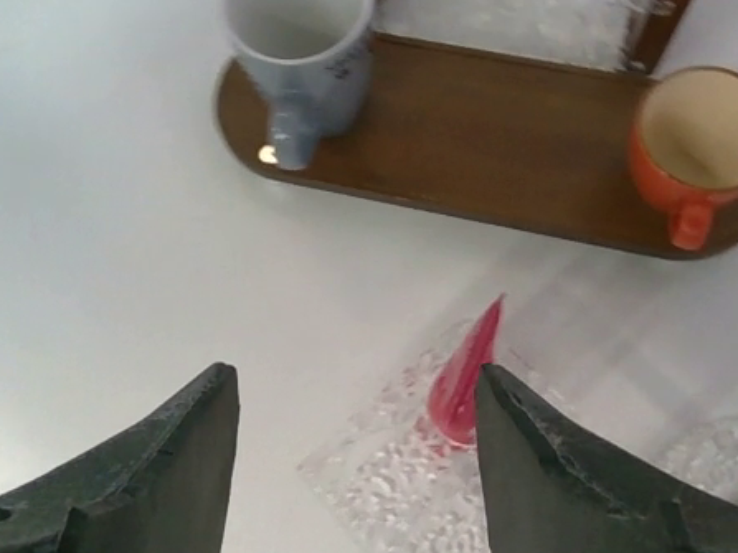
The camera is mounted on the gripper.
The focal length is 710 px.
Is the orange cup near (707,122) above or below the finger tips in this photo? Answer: above
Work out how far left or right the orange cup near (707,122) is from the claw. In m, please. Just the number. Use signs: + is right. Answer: 0.159
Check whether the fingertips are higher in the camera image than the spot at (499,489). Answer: yes
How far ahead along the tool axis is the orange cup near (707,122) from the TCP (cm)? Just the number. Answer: 18.6
